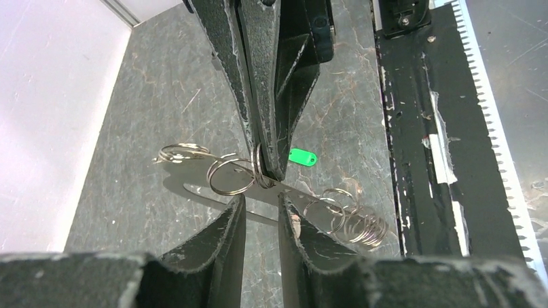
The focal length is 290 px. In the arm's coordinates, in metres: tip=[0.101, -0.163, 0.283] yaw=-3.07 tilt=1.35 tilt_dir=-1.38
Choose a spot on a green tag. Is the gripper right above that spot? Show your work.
Green tag: at (301, 156)
Going straight down, the gripper lands at: (365, 259)
Offset right in the image ≈ -0.076 m
Offset up in the image ≈ 0.162 m
Image right, in the arm's axes = (cos(yaw), sin(yaw)) = (cos(-3.07), sin(-3.07)) = (-0.997, -0.072)
Image up, in the arm's axes = (-sin(yaw), cos(yaw)) = (0.072, -0.997)
Move = offset right · image right + offset up · image up = -0.076 · (-0.997, -0.072) + 0.162 · (0.072, -0.997) = (0.087, -0.156) m
Goal = tip + move = (0.101, -0.163) + (0.087, -0.156) = (0.188, -0.319) m
Distance to move = √(0.087² + (-0.156)²) = 0.179 m
Lined up (within 0.02 m)? 0.179 ≥ 0.02, so no
